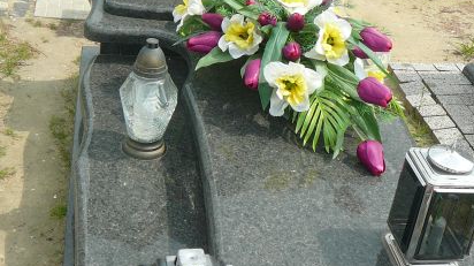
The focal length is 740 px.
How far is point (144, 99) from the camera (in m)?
1.85
